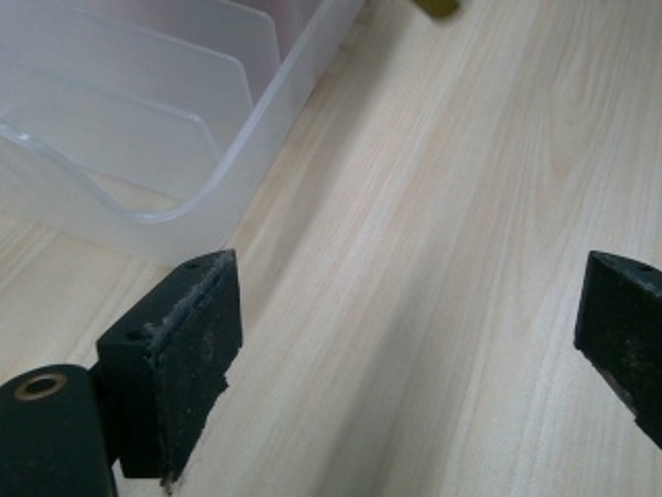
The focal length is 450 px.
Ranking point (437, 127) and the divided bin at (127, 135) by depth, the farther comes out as point (437, 127).
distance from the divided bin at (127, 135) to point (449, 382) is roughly 5.9 in
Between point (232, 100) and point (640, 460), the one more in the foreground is point (640, 460).
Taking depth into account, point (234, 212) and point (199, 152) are 1.2 in apart.
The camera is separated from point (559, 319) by 7.0 in.
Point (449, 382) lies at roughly 6.6 in from the camera.
